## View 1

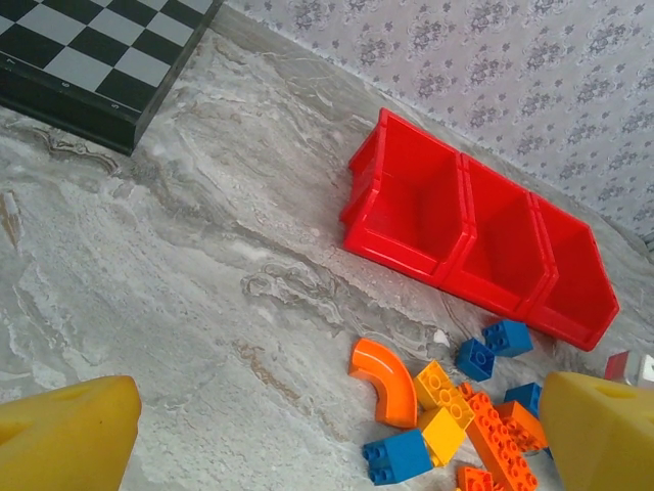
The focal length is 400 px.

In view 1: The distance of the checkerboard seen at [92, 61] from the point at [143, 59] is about 5 cm.
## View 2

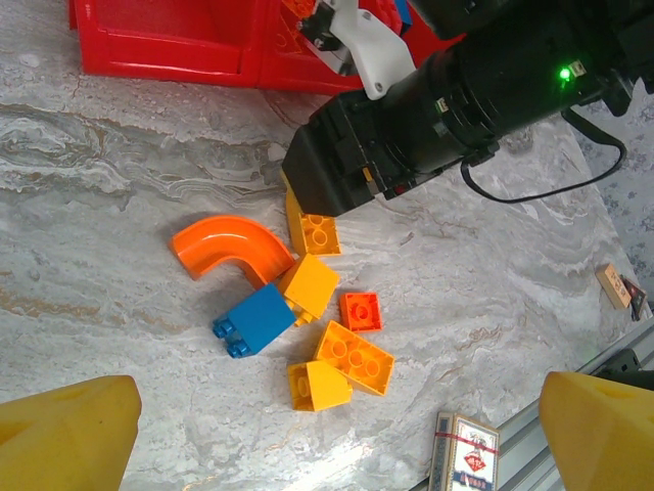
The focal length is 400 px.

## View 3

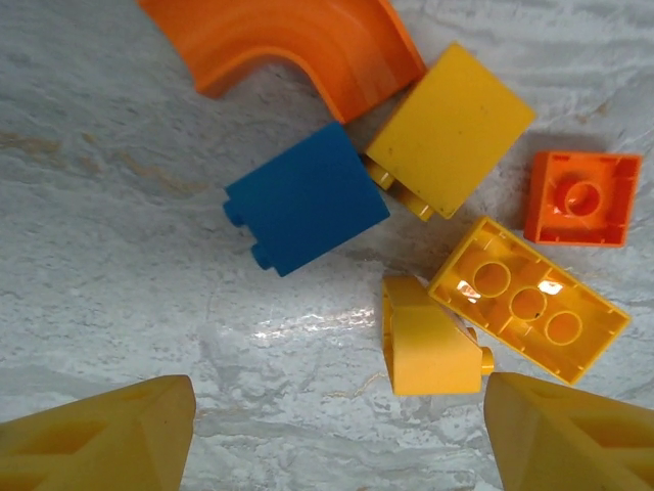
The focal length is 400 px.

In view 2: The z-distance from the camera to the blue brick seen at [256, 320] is 26 cm.
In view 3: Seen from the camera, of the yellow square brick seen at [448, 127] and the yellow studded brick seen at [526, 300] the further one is the yellow studded brick.
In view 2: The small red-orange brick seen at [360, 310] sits 33 cm from the camera.
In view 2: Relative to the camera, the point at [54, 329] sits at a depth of 23 cm.
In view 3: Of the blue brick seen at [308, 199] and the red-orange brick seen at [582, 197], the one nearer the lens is the blue brick.
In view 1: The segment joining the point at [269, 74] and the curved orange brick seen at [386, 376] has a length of 42 cm.
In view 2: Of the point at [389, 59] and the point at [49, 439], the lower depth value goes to the point at [49, 439].
